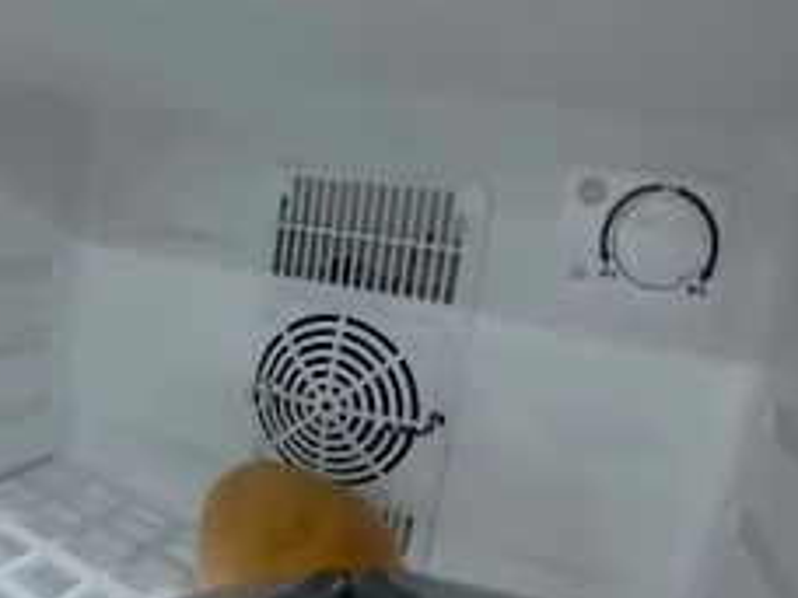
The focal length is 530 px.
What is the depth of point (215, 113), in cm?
25.8
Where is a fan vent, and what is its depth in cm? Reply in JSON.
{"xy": [341, 393], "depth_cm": 23.4}
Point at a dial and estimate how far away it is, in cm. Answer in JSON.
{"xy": [649, 239], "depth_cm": 18.8}
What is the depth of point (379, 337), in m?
0.228
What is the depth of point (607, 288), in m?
0.197
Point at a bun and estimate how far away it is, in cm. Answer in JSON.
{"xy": [281, 526], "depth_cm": 16.3}
